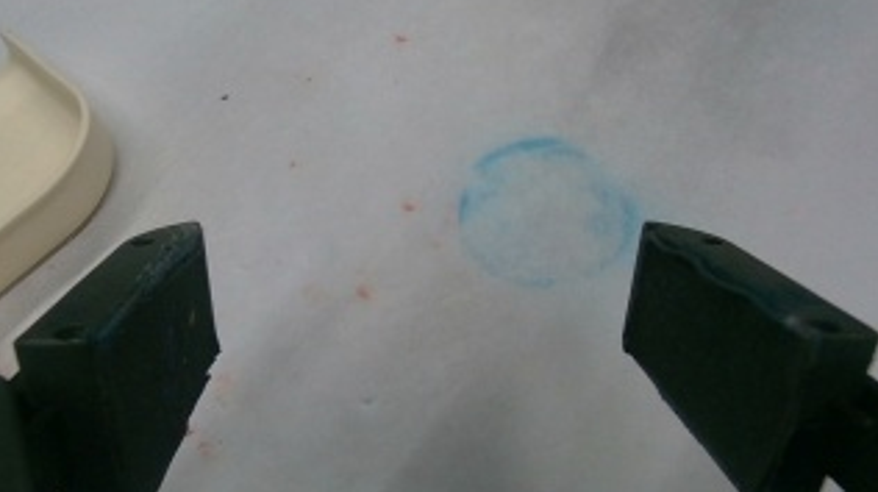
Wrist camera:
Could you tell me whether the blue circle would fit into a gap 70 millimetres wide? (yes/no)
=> Yes
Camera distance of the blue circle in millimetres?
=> The blue circle sits about 162 millimetres away.
